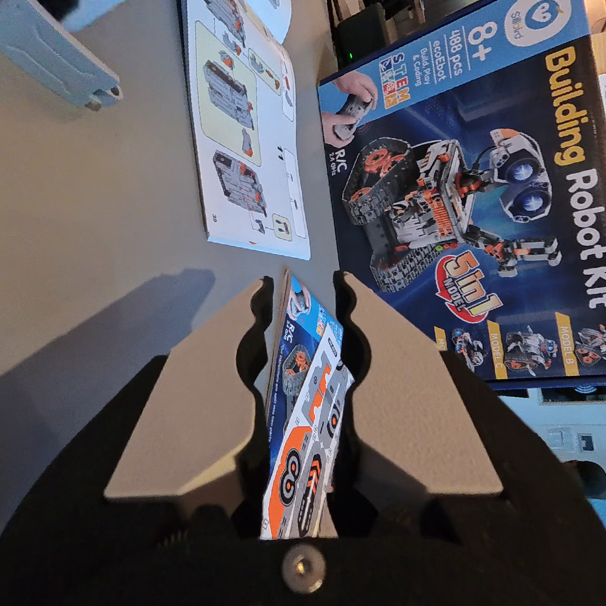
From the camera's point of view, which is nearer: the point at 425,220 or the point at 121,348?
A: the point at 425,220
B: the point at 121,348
B
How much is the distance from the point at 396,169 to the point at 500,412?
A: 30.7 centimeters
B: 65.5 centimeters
A
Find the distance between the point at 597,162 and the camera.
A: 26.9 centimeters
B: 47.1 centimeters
A
